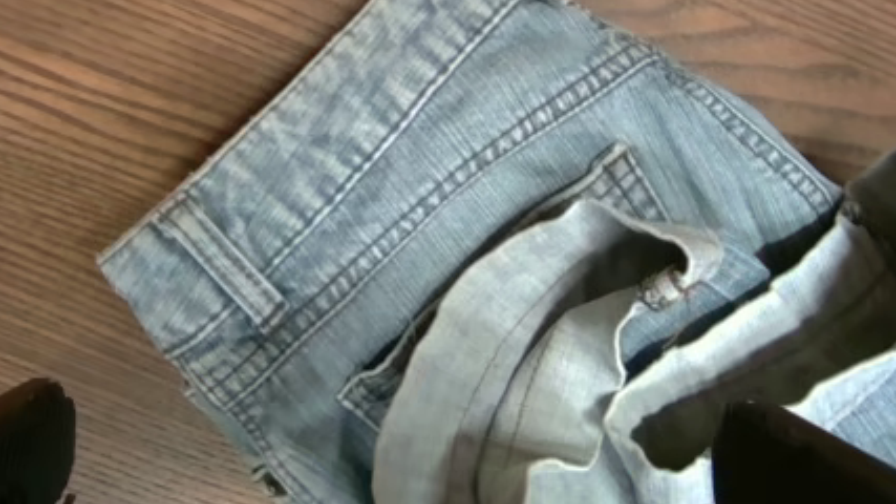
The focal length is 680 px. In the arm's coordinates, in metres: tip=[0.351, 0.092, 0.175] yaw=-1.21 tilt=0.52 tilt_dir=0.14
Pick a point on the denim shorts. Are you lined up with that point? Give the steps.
Denim shorts: at (483, 112)
Where the gripper would land: (346, 300)
Offset right in the image ≈ 0.045 m
Offset up in the image ≈ 0.062 m
Image right, in the arm's axes = (cos(yaw), sin(yaw)) = (cos(-1.21), sin(-1.21)) = (0.353, -0.936)
Image up, in the arm's axes = (-sin(yaw), cos(yaw)) = (0.936, 0.353)
Move = offset right × image right + offset up × image up = 0.045 × (0.353, -0.936) + 0.062 × (0.936, 0.353) = (0.074, -0.020) m
Target = tip + move = (0.351, 0.092) + (0.074, -0.020) = (0.425, 0.072) m
Distance to move = √(0.074² + (-0.020)²) = 0.077 m
Lined up (within 0.02 m)? 0.077 ≥ 0.02, so no
